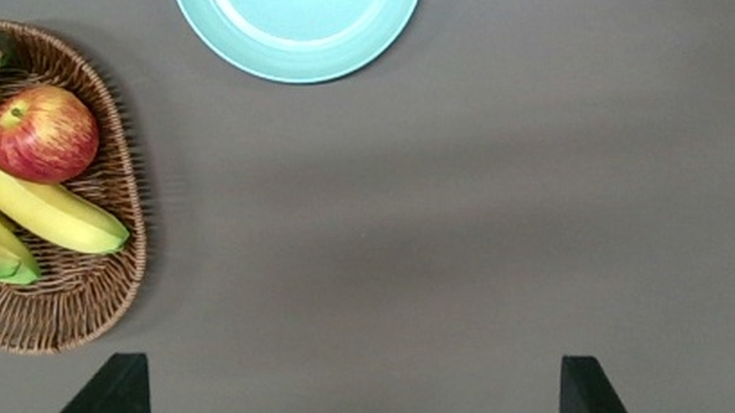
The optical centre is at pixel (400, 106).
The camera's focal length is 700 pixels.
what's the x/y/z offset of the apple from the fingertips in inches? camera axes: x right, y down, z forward -10.0, -1.7, 13.6
